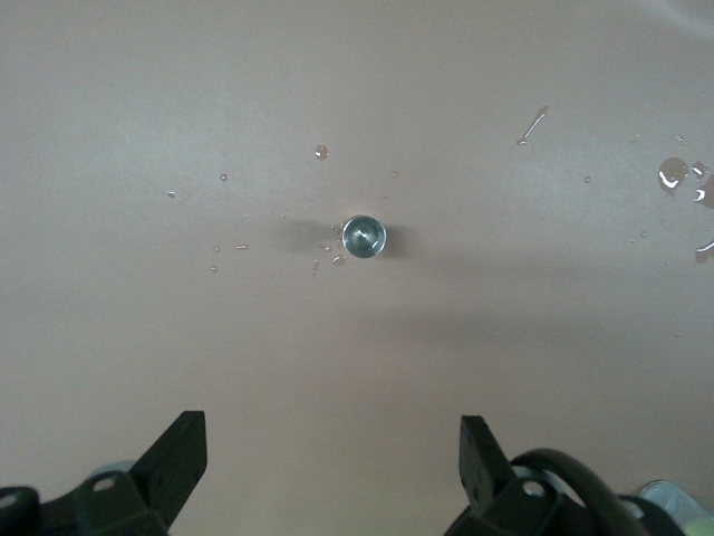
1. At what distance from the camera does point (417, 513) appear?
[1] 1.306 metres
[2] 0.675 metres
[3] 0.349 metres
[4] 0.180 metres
2
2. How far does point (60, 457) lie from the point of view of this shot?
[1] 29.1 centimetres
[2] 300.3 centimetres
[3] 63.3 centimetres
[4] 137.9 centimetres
3
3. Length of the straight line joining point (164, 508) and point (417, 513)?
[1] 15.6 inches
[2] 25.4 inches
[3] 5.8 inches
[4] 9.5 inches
2
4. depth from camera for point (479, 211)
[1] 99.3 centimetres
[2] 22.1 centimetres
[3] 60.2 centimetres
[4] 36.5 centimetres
3
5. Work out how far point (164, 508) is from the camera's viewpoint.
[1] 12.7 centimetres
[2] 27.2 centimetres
1
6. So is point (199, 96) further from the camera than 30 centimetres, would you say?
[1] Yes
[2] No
1
